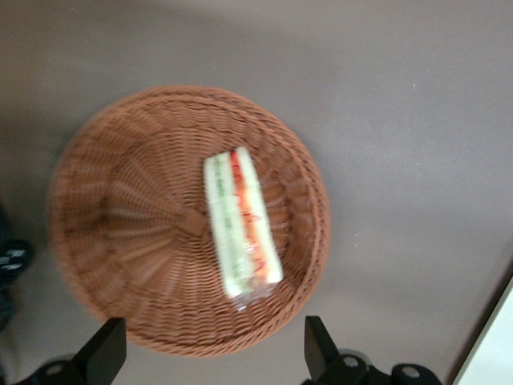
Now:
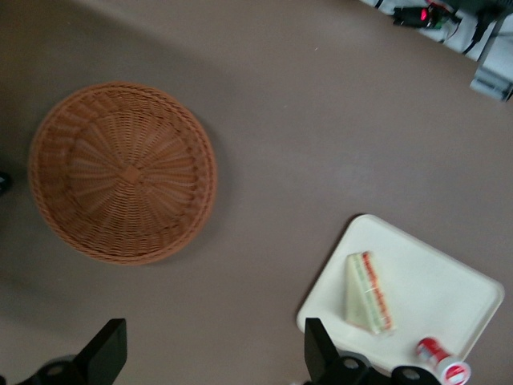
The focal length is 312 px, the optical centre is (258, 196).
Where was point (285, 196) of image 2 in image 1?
[422, 222]
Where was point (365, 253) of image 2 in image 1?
out of view
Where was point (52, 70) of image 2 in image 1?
[62, 86]
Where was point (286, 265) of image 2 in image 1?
[429, 321]
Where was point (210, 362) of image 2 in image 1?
out of view
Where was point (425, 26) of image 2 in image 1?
out of view
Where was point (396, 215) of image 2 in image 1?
out of view
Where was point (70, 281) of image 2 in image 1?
[131, 372]
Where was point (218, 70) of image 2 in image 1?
[304, 45]
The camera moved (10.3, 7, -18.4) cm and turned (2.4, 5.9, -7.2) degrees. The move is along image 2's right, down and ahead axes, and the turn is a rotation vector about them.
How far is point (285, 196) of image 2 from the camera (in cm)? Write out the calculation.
Same point in image 1: (422, 222)
Lens distortion: small
With the camera's turn undone = (422, 222) rotated by (-2.4, -5.9, 7.2) degrees = (379, 251)
Disparity in x = 379 - 285 = 94 px
Pixels from centre = 379 - 258 = 121 px
Depth = (focal length × move right - pixels from centre × move ahead) / disparity = (312 × 10.3 - 121 × (-18.4)) / 94 = (3213.6 - (-2226.4)) / 94 = 5440 / 94 = 57.9 cm
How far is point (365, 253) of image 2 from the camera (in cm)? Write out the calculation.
Same point in image 1: out of view, so can't triangulate
Depth ≈ 60.3 cm
